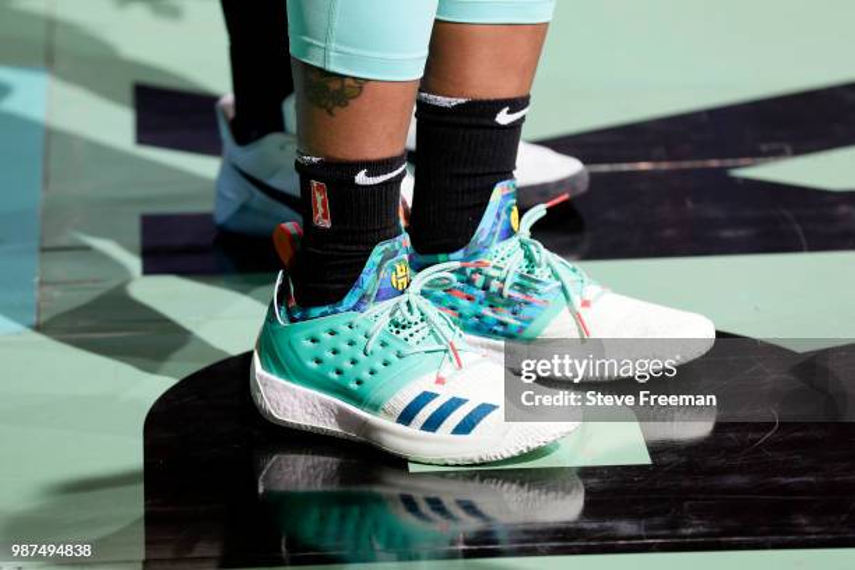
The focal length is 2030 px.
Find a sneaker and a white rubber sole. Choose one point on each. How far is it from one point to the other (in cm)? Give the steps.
Sneaker: pixel (384, 369), depth ≈ 167.6 cm
White rubber sole: pixel (384, 430), depth ≈ 167.1 cm
Difference in the image plane ≈ 5.0 cm
Depth difference = 167.6 - 167.1 = 0.5 cm
Straight-line distance = sqrt(difference in the image plane^2 + depth difference^2) = sqrt(5.0^2 + 0.5^2) = 5.0 cm
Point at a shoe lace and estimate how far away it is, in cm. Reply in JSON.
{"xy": [548, 261], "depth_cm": 179.2}
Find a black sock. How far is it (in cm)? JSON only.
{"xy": [460, 165], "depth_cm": 174.1}
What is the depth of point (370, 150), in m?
1.621
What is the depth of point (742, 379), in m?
1.796
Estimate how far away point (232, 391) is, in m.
1.798
